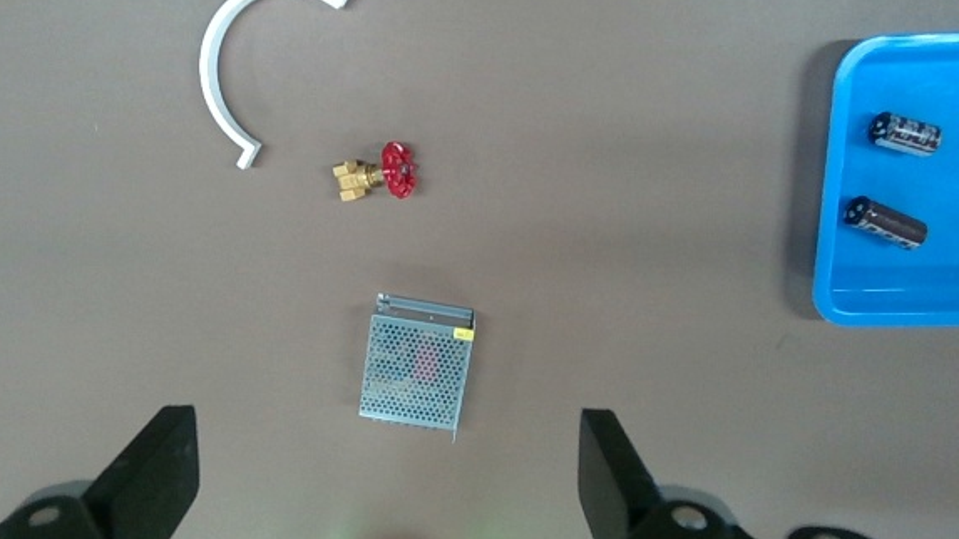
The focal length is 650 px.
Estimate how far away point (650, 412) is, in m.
0.66
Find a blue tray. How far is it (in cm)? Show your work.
Position in the image: (871, 283)
Edge pixels: (886, 37), (886, 325)
Apparent size = 325 - 37 = 288 px
Real size ~ 26.2 cm
Distance = focal length * real size / apparent size = 650 * 26.2 / 288 = 59.1 cm
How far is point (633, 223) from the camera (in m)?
0.62
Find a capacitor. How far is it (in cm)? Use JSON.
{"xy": [864, 213], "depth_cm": 57.7}
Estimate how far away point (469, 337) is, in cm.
61.5
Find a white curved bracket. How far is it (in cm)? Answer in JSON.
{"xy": [228, 12], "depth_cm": 58.1}
